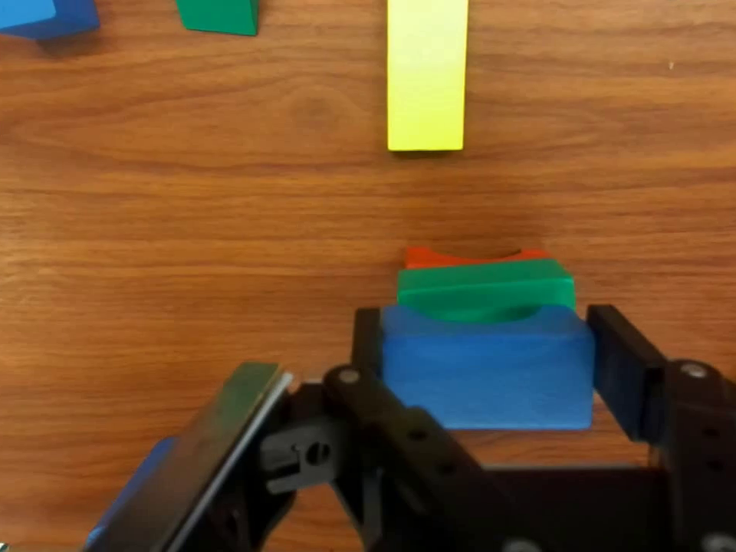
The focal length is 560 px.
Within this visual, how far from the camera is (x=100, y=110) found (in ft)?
0.813

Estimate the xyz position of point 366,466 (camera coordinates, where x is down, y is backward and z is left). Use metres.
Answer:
(0.034, -0.100, 0.000)

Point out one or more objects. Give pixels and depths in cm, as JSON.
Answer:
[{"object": "blue block", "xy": [490, 375], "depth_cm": 15.7}]

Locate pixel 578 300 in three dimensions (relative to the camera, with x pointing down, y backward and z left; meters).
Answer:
(0.011, -0.253, -0.096)

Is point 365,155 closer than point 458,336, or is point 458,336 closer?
point 458,336

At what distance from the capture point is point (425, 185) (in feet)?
0.800

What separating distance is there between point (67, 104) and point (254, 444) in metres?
0.210

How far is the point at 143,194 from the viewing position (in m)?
0.257

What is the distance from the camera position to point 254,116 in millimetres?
242

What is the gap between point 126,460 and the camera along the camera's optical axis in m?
0.299

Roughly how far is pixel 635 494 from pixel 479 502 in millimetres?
30

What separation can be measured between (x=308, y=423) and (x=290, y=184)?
0.507 ft

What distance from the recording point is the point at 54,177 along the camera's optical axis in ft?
0.849

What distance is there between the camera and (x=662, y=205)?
0.776 ft

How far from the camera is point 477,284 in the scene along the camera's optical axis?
17.7cm

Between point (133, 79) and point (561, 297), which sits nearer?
point (561, 297)

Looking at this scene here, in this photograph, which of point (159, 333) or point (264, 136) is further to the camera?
point (159, 333)

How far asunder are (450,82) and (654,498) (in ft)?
0.543
